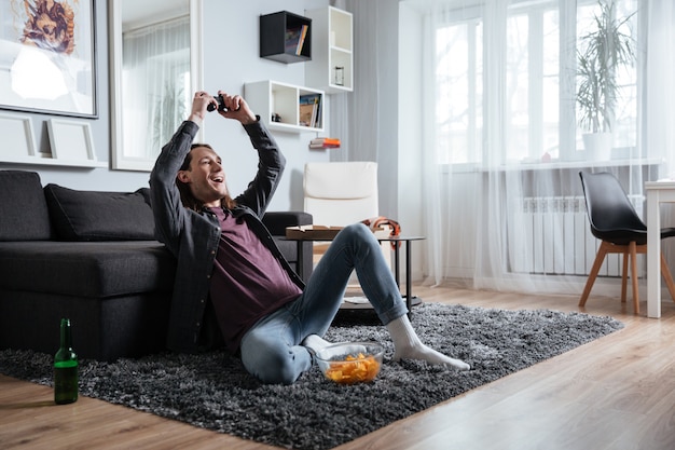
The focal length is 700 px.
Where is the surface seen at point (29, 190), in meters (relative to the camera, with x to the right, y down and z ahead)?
(-1.39, -0.16, 3.16)

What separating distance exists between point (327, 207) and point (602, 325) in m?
2.16

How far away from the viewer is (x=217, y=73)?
14.8 ft

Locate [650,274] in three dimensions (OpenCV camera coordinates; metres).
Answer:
(1.61, 0.25, 3.59)

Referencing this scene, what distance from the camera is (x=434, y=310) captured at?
366cm

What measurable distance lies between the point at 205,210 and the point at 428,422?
1140 mm

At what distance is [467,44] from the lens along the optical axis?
5016 mm

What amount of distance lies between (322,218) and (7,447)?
11.0 feet

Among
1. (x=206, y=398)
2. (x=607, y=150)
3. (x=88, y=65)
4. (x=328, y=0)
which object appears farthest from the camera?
(x=328, y=0)

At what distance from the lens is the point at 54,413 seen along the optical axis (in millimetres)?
1821

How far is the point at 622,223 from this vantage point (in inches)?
162

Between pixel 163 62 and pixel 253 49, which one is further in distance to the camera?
pixel 253 49

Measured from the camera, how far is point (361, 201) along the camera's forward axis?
486cm

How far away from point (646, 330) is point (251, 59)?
9.97 ft

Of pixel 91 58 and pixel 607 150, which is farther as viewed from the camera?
pixel 607 150

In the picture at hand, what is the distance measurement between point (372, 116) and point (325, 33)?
72 centimetres

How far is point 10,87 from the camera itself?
335cm

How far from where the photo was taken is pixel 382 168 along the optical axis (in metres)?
5.34

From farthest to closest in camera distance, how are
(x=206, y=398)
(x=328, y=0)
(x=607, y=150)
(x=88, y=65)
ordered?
(x=328, y=0) → (x=607, y=150) → (x=88, y=65) → (x=206, y=398)

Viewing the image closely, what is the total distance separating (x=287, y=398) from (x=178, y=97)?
2.73m

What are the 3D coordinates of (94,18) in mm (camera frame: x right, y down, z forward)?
(-1298, -1100, 3729)

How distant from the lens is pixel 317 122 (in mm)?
5098

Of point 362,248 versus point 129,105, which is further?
point 129,105
